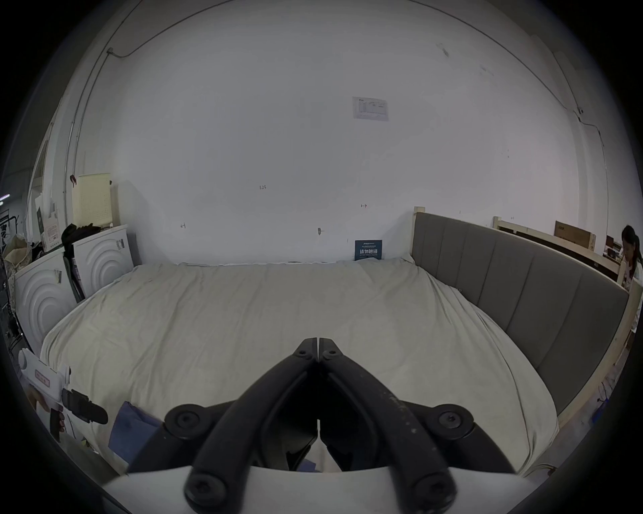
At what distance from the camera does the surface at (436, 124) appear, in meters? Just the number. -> 0.923
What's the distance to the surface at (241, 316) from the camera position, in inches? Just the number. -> 22.9
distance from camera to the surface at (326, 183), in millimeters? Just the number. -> 1059
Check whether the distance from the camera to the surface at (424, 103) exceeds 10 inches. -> Yes
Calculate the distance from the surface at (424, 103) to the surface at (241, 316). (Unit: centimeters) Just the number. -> 159.5
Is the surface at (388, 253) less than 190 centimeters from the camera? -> Yes
